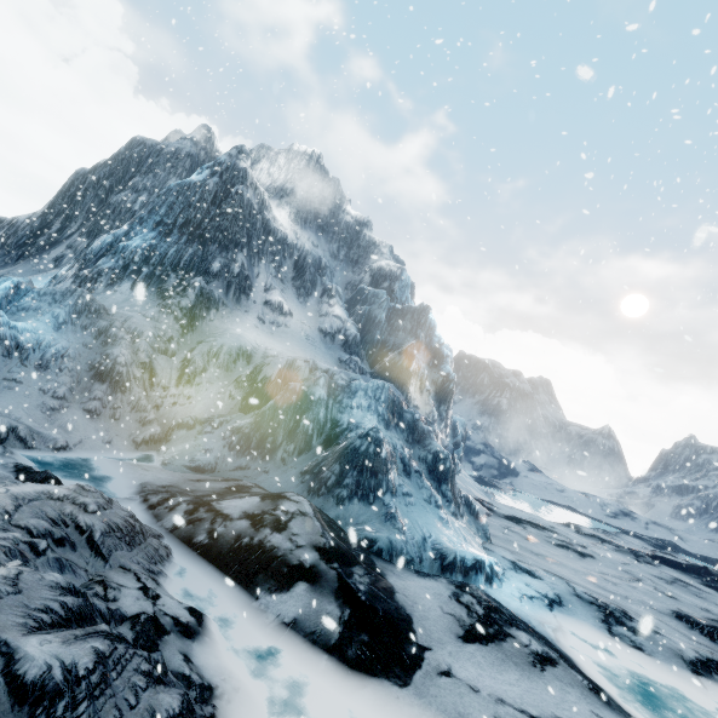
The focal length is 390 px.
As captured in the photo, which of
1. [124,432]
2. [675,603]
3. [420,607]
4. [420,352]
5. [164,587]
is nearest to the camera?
[164,587]

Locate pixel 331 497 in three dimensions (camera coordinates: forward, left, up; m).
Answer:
(12.20, 0.89, -4.40)

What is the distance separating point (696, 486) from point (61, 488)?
104m

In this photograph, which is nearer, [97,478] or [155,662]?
[155,662]

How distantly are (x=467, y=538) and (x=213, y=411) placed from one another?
1108 cm

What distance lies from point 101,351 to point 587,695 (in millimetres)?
16802

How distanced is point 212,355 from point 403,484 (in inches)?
407

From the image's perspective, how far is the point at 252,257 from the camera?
28.7m

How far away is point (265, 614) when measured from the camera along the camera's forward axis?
21.5 ft

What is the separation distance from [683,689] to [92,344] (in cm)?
2046

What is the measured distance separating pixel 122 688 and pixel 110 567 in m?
3.16

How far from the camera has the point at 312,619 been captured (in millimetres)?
6486

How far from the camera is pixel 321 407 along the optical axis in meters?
15.5

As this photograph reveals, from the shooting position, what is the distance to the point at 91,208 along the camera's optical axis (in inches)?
1318

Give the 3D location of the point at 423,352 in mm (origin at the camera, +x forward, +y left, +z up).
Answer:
(34990, -5778, 508)

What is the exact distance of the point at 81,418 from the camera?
40.9 ft

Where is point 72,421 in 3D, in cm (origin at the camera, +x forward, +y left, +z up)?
(1209, 899, -198)

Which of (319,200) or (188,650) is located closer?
(188,650)

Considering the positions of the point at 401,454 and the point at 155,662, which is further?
the point at 401,454

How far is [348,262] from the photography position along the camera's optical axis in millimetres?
41047

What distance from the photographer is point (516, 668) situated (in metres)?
6.81

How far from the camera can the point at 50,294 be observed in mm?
14522

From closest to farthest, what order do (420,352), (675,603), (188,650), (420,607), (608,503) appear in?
1. (188,650)
2. (420,607)
3. (675,603)
4. (420,352)
5. (608,503)
